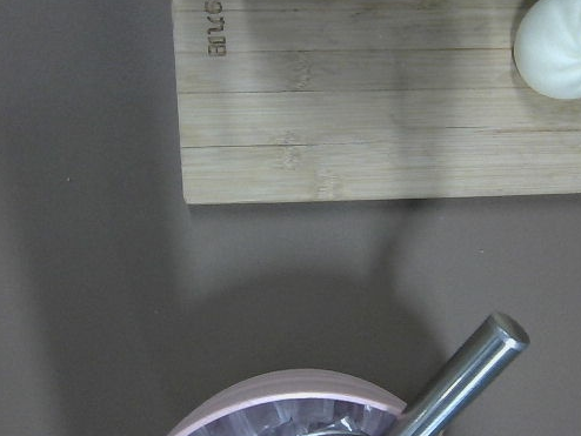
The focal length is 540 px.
distance from camera to the spot at pixel (445, 146)? Answer: 31.7 centimeters
If I'm looking through this camera, how far away is the spot at pixel (79, 218)? Answer: 33.5 centimeters
the depth at the spot at pixel (19, 109)? Answer: 32.5 centimeters
does the camera sit more than 66 centimeters from the spot at pixel (206, 101) Answer: no
Calculate the distance from the spot at pixel (85, 430) to the spot at pixel (25, 165). Answer: 17.2 centimeters
